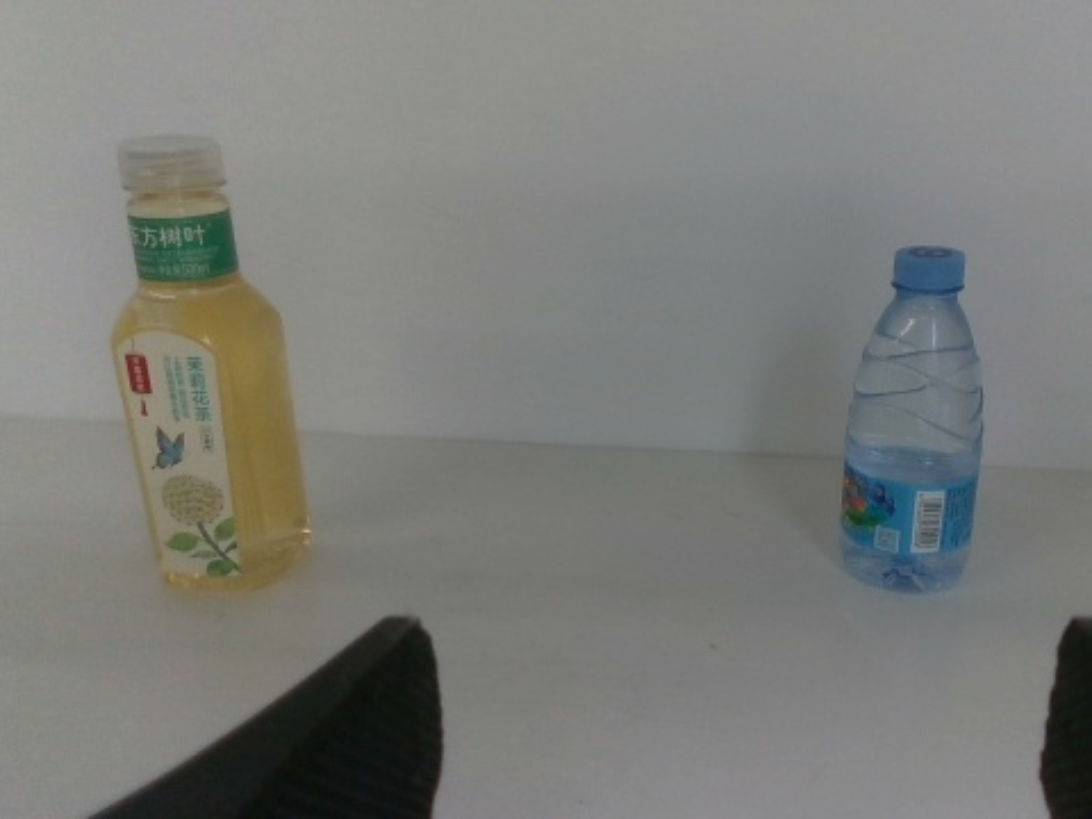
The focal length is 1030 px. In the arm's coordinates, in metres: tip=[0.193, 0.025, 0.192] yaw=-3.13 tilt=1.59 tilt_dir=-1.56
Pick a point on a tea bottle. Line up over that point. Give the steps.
Tea bottle: at (196, 390)
Going straight down, the gripper lands: below the picture
Error right in the picture ~ -0.219 m
Error up in the picture ~ 0.323 m
Picture right, in the arm's axes = (cos(yaw), sin(yaw)) = (cos(-3.13), sin(-3.13)) = (-1.000, -0.012)
Picture up, in the arm's axes = (-sin(yaw), cos(yaw)) = (0.012, -1.000)
Move = error right * picture right + error up * picture up = -0.219 * (-1.000, -0.012) + 0.323 * (0.012, -1.000) = (0.223, -0.320) m
New position = tip + move = (0.193, 0.025) + (0.223, -0.320) = (0.416, -0.295) m
Length of the move = sqrt(0.223**2 + (-0.320)**2) = 0.390 m
Lined up before the move (within 0.02 m)? 0.390 >= 0.02, so no
